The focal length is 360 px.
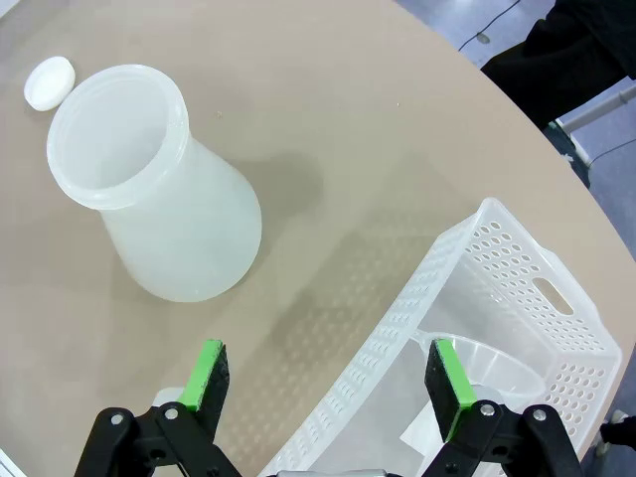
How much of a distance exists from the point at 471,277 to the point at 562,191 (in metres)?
0.164

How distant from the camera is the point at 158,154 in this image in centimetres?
9.2

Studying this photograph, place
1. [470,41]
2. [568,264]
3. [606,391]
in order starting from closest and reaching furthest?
[606,391] → [568,264] → [470,41]

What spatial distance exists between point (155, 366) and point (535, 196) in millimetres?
373

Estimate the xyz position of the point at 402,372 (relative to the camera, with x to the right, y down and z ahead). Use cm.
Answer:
(6.5, 10.0, 26.6)

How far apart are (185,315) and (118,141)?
17.5 centimetres

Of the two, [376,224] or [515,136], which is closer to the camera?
[376,224]

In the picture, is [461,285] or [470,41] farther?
[470,41]

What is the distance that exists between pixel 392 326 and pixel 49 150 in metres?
0.212

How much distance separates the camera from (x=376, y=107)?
293 mm

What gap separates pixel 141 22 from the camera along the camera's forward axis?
264 millimetres

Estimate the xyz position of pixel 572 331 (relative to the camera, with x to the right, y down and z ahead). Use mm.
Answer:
(221, 76, 253)

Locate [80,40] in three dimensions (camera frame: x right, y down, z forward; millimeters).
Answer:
(-232, -198, 251)

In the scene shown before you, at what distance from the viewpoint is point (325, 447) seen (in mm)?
178

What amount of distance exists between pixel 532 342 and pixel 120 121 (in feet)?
1.169

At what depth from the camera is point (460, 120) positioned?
30.9cm

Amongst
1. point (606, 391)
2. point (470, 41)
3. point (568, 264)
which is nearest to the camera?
point (606, 391)

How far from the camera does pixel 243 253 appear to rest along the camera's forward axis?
0.226 m

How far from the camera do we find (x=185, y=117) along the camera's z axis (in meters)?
0.098

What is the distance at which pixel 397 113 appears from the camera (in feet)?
0.971

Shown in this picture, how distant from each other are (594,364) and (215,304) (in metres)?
0.335

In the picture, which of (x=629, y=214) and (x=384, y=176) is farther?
(x=629, y=214)

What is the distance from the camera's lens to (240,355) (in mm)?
246
